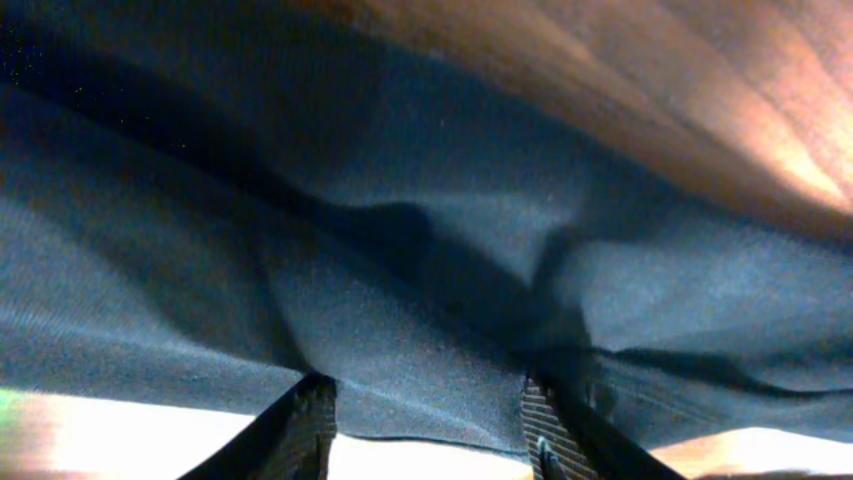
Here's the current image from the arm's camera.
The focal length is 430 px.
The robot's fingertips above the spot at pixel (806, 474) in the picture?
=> yes
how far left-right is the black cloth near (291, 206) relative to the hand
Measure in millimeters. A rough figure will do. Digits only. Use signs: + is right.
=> -24
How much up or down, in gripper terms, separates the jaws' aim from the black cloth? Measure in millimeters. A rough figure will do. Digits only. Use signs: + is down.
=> -44
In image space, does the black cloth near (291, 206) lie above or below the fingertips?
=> above
